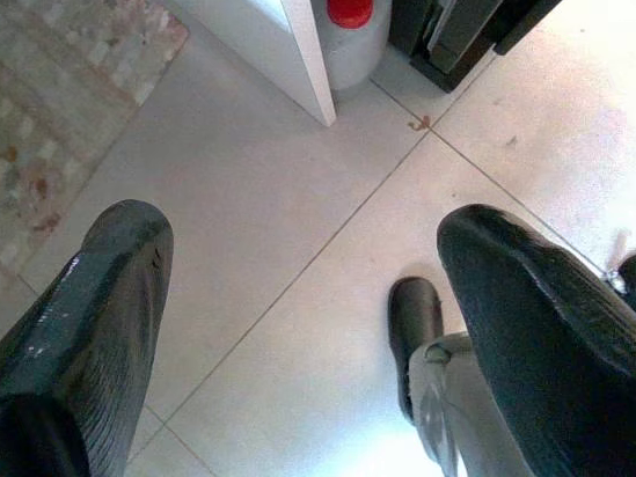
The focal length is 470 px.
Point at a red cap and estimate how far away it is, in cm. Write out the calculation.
Pixel: (350, 15)
Opposite edges: (327, 2), (373, 2)
Apparent size = 373 - 327 = 46 px
Real size ~ 4.2 cm
Distance from the camera = focal length * real size / apparent size = 470 * 4.2 / 46 = 42.9 cm
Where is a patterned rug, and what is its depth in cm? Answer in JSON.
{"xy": [9, 118], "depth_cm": 76.1}
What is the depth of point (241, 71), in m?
0.681
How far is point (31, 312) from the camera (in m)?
0.065
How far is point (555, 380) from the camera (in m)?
0.066
